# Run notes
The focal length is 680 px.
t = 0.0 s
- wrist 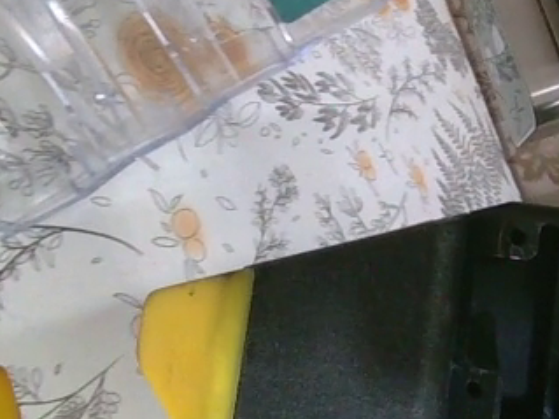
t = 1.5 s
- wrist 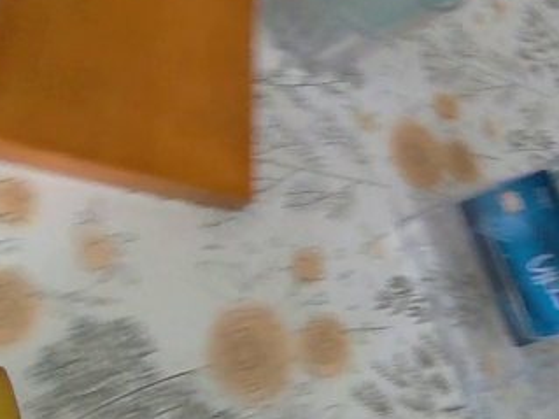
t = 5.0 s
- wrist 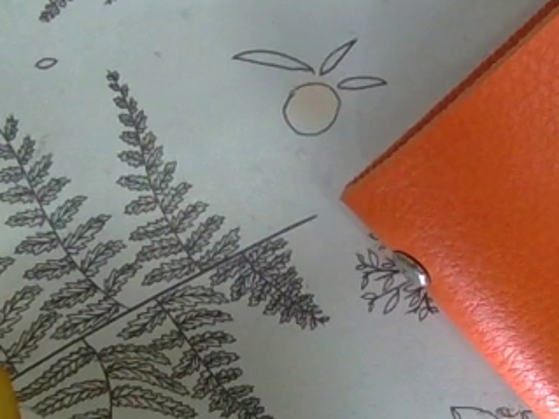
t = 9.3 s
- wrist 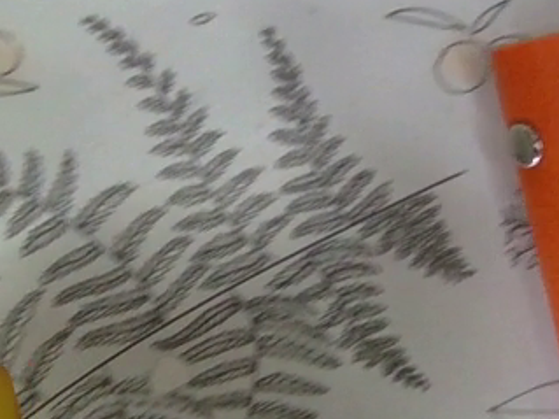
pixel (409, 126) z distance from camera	10.4 cm.
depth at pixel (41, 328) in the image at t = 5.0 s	11.2 cm.
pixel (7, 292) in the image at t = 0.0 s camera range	19.4 cm.
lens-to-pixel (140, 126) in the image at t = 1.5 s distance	28.5 cm.
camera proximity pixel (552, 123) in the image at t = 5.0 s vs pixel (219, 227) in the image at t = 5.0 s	Pixel (552, 123) in the image at t = 5.0 s.
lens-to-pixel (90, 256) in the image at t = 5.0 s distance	10.9 cm.
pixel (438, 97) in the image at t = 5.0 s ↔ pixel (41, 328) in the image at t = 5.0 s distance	7.1 cm.
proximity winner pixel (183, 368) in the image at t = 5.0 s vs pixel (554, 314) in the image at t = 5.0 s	Pixel (554, 314) in the image at t = 5.0 s.
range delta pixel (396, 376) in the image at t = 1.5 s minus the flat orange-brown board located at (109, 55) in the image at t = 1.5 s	6.2 cm.
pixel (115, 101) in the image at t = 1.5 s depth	28.2 cm.
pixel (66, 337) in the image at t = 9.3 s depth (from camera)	11.7 cm.
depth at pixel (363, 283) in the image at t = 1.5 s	35.5 cm.
